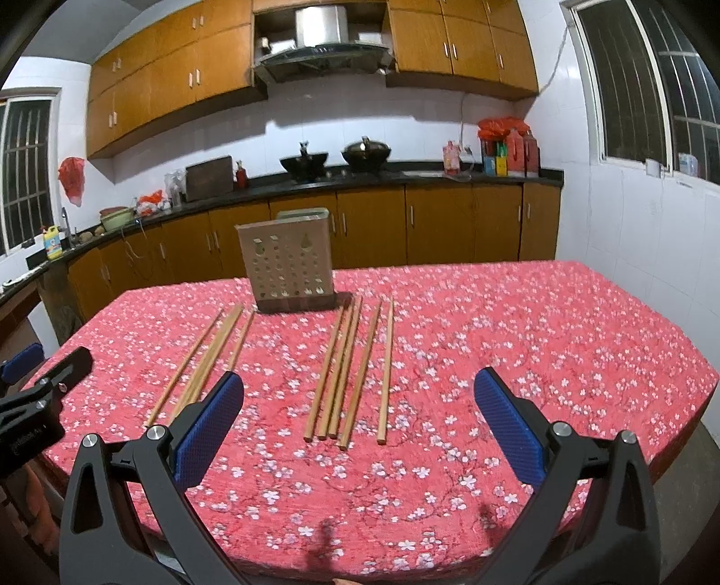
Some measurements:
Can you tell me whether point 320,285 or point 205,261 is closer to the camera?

point 320,285

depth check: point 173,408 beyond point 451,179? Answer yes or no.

no

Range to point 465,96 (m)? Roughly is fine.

1.7

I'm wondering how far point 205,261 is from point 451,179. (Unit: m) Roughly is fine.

1.5

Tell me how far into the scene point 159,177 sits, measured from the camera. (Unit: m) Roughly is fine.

1.7

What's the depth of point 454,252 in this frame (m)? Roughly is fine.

1.6

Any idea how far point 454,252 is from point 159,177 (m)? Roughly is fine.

2.4

